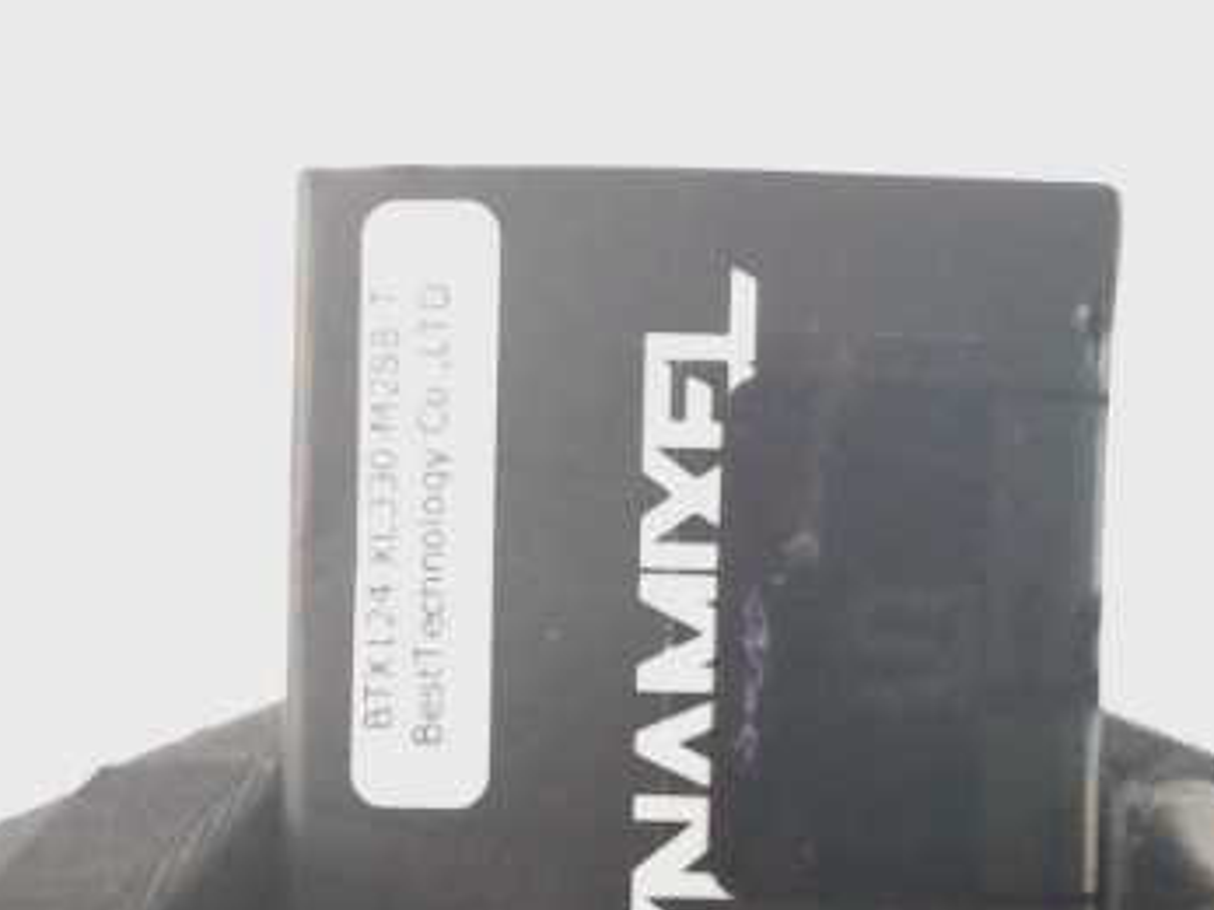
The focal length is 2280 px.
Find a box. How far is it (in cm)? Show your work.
Location: (690, 712)
Edges: (293, 668), (1098, 677)
Span in pixels = sqrt((1098 - 293)^2 + (677 - 668)^2) = 805 px
Real span ≈ 5.0 cm
Distance from the camera = focal length * real span / span in pixels = 2280 * 5.0 / 805 = 14.2 cm
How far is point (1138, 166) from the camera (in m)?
0.21
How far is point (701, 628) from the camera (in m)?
0.14
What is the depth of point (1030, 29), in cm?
21.0
